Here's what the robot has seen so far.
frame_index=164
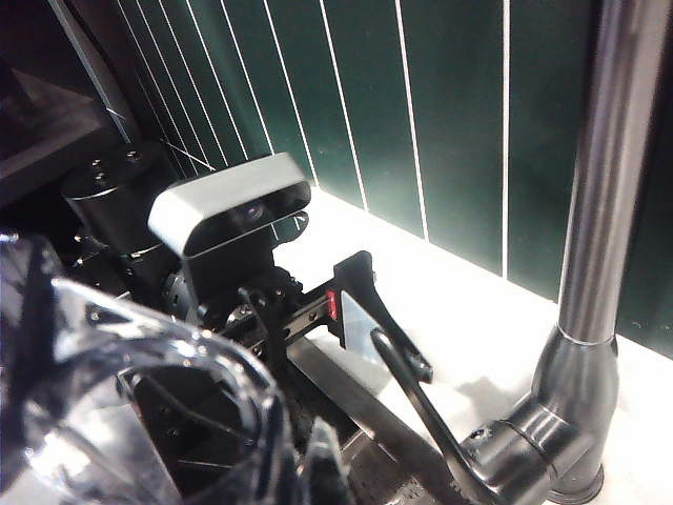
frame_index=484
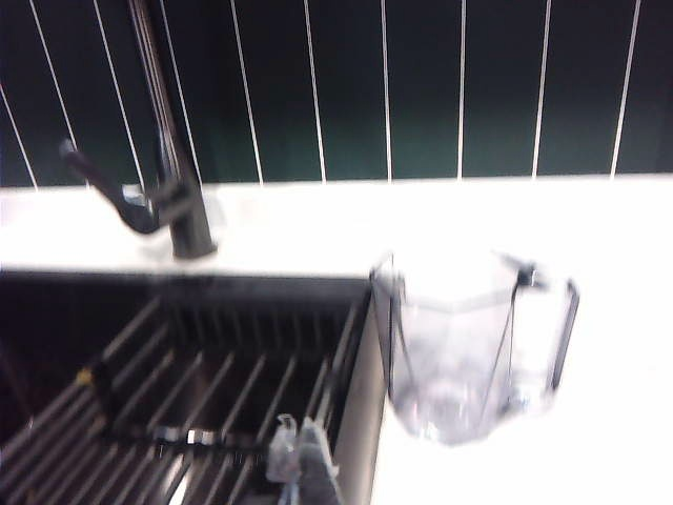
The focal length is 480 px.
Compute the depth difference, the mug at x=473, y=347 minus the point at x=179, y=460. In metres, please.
Depth difference is -0.120 metres.
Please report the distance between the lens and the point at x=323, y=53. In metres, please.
Roughly 0.499 metres from the viewpoint.
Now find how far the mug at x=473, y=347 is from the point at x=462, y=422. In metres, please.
Looks like 0.055 metres.
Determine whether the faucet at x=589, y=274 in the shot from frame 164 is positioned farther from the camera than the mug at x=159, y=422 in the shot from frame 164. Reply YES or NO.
YES
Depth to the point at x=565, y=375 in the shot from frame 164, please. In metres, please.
Close to 0.228 metres.
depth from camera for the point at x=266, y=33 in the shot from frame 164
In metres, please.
It's roughly 0.439 metres from the lens.
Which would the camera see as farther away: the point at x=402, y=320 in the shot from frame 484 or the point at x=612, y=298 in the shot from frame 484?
The point at x=612, y=298 in the shot from frame 484, I'd say.
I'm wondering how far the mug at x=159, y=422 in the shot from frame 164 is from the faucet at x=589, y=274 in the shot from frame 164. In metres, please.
The distance is about 0.168 metres.
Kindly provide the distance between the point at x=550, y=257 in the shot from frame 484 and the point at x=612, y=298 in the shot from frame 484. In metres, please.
I'd say 0.083 metres.
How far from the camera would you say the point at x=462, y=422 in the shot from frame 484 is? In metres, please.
The depth is 0.266 metres.
